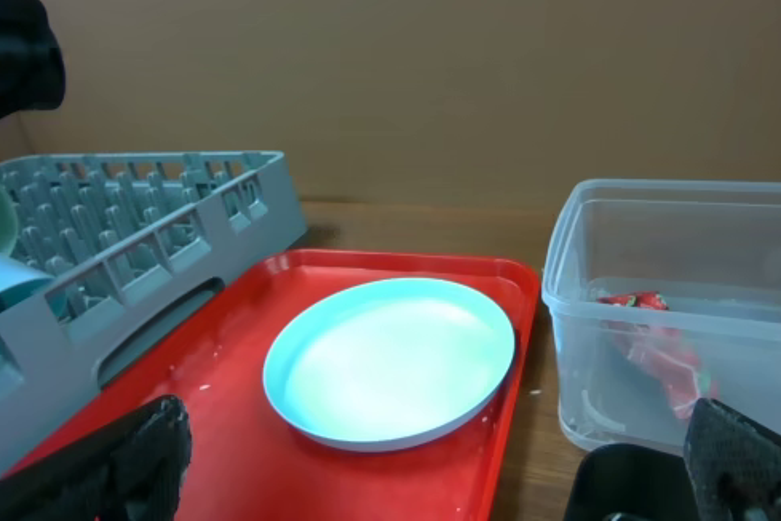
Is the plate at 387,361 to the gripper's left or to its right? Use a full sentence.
To line up with the plate at 387,361, the gripper must shift left.
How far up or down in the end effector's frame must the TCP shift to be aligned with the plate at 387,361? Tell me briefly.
It's 18.3 centimetres down.
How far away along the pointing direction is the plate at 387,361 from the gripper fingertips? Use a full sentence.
The approach depth from the fingertips to the plate at 387,361 is about 24.6 centimetres.
